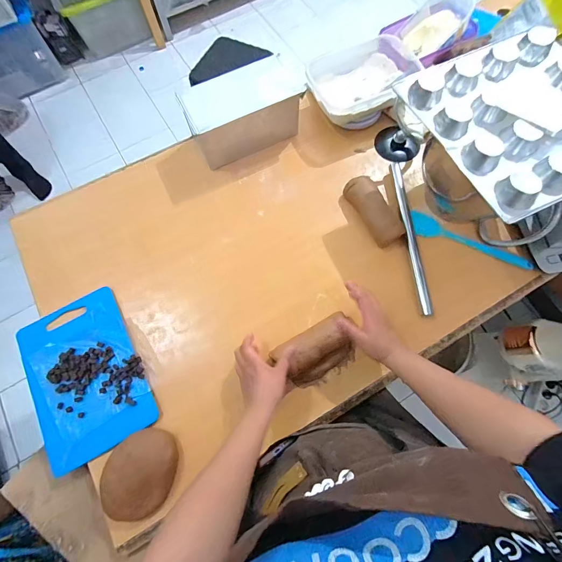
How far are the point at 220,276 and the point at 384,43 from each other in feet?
2.261

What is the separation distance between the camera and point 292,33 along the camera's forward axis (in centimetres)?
204.7

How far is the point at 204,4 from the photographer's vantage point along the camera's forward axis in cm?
179.0

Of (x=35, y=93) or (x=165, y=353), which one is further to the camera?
(x=35, y=93)

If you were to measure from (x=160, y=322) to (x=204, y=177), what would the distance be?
0.352m

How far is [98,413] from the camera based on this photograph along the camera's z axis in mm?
567

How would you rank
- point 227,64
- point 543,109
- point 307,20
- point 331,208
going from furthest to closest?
point 307,20 → point 227,64 → point 331,208 → point 543,109

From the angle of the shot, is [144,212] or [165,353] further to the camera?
[144,212]

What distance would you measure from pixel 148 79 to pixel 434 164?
1849 mm

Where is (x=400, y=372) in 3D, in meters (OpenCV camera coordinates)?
(0.188, 0.144, 0.495)

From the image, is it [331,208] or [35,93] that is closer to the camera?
[331,208]

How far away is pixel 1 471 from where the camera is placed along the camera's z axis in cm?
111.5

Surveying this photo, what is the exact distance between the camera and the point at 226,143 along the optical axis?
0.709 m

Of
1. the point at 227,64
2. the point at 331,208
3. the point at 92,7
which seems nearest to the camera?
the point at 331,208

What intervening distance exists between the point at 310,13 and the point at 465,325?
231.5 cm

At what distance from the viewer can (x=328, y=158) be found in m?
0.767

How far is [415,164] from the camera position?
2.374 feet

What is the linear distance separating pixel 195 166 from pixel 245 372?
0.503 m

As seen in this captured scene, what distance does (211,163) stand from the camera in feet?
2.411

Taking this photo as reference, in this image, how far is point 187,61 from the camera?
72.81 inches

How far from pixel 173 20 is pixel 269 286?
1.919m

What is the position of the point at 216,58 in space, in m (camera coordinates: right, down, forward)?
(-0.254, -0.871, 1.230)

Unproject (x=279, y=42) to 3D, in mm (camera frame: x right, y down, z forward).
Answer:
(-8, -1414, 1866)
